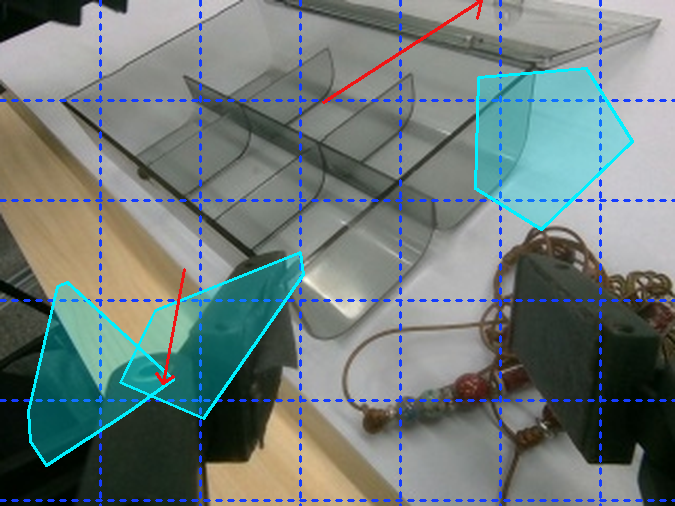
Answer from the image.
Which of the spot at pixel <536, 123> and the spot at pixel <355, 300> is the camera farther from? the spot at pixel <536, 123>
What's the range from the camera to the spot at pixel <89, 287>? ~23.3 centimetres
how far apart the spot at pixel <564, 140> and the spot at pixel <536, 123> ~1.6 centimetres
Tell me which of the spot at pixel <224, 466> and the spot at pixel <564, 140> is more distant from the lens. the spot at pixel <564, 140>
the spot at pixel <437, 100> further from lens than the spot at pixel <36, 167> no
